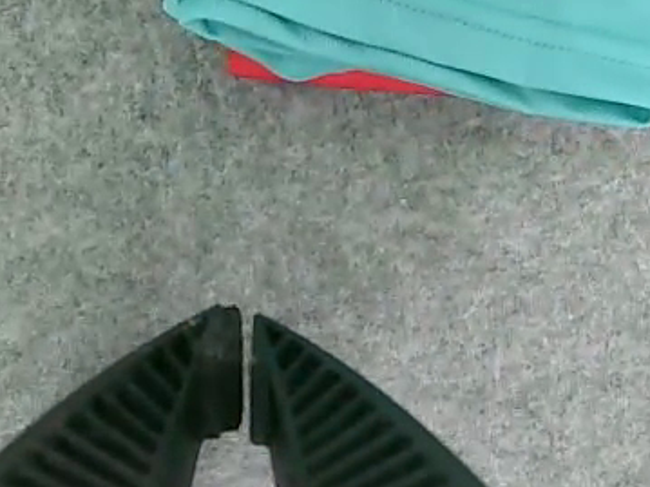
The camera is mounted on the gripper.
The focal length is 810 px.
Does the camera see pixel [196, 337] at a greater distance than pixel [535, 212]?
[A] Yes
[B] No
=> [B]
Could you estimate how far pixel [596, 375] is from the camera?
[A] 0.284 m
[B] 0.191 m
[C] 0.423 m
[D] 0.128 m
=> [A]
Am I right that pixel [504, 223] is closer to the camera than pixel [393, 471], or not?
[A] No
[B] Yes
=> [A]
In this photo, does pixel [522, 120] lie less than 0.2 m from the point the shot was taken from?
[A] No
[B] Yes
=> [A]
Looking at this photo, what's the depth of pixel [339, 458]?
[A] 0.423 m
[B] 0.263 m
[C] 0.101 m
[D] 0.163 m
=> [C]
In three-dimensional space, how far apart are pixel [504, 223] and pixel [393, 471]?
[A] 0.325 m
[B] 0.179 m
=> [B]
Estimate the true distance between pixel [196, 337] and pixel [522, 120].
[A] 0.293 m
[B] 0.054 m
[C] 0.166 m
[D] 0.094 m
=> [C]
